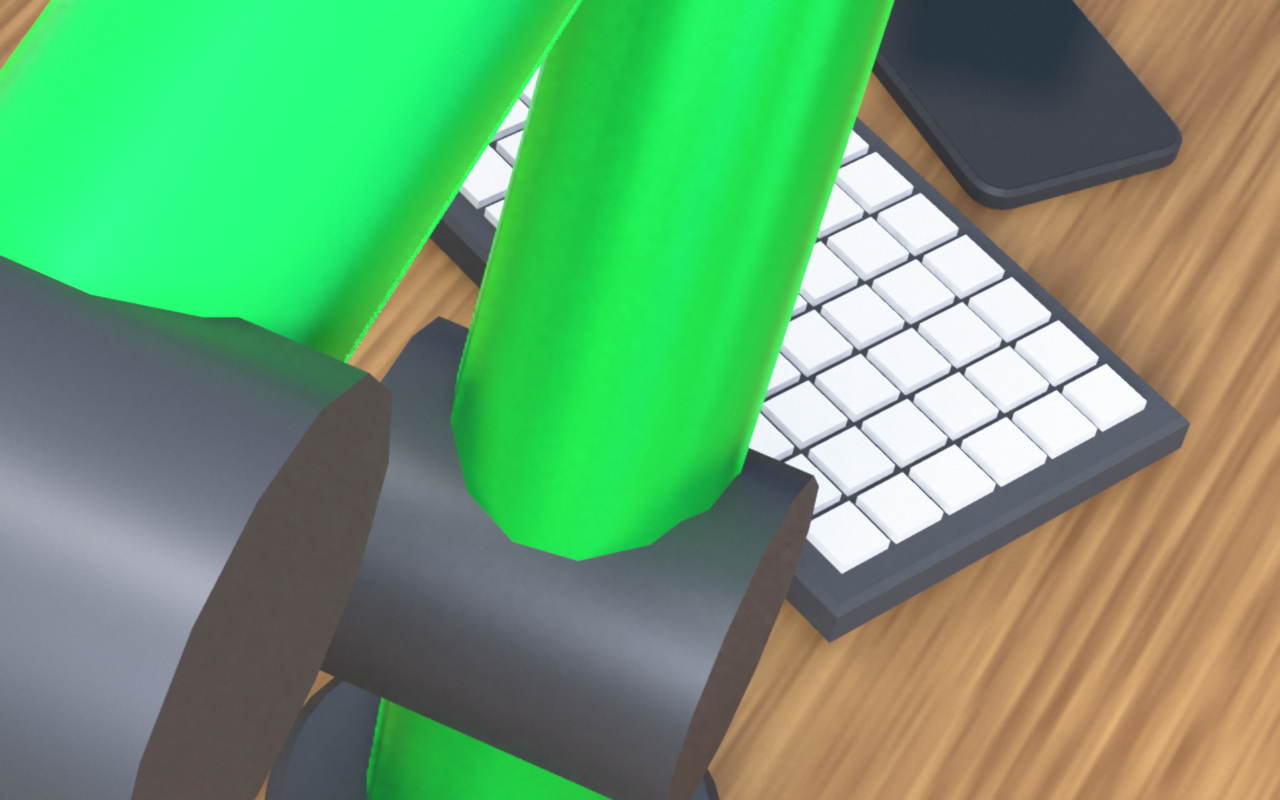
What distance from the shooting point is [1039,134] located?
1.156 meters

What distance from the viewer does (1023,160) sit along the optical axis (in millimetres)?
1147

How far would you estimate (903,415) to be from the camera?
105.7 centimetres

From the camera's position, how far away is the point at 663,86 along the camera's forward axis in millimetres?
760

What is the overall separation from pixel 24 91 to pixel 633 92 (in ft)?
0.777

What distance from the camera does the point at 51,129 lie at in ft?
1.755

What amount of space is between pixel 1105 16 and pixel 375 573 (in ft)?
1.490

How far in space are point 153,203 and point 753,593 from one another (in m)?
0.325

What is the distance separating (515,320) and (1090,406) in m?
0.306

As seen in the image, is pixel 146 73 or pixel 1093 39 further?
pixel 1093 39

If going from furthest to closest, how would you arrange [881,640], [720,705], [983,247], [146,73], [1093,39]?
[1093,39] → [983,247] → [881,640] → [720,705] → [146,73]

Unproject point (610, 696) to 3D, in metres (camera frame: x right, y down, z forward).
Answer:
(-0.006, 0.061, 0.824)

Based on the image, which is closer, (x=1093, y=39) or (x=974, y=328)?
(x=974, y=328)

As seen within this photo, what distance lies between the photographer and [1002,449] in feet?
3.460

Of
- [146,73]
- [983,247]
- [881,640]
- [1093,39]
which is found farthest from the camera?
[1093,39]

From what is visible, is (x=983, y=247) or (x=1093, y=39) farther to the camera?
(x=1093, y=39)

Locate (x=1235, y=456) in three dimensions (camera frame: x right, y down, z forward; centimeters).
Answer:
(16.2, 1.5, 109.2)

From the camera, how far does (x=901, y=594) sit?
3.373 feet

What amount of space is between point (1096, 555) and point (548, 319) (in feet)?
0.987

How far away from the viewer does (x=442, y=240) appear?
1090 mm

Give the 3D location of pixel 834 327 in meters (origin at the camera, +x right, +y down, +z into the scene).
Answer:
(0.052, -0.020, 1.080)

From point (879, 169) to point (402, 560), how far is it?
33.0 centimetres

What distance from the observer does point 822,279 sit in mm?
1087
